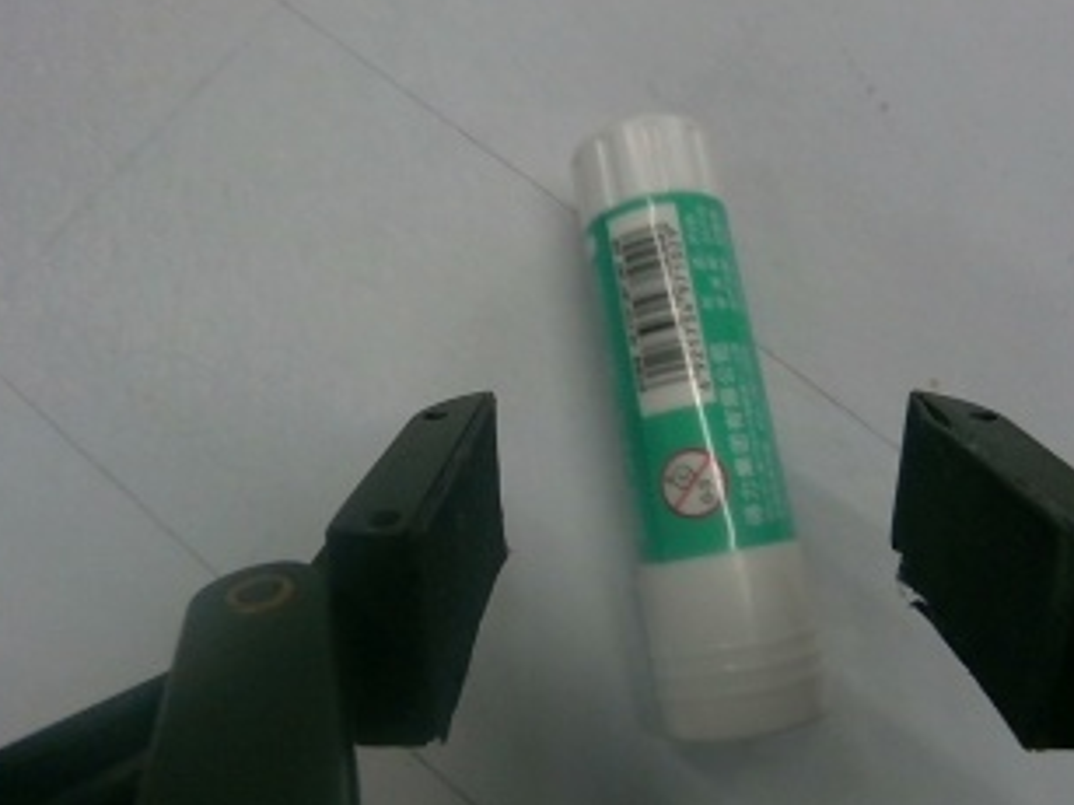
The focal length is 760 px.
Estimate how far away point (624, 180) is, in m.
0.12
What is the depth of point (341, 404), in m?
0.14
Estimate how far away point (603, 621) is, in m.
0.14
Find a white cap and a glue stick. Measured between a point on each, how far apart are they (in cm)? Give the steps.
White cap: at (645, 155), depth ≈ 12.4 cm
Glue stick: at (722, 579), depth ≈ 11.4 cm
Gap in the image plane ≈ 6.8 cm
Depth gap = 12.4 - 11.4 = 1.0 cm
Total distance = √(gap in the image plane² + depth gap²) = √(6.8² + 1.0²) = 6.9 cm
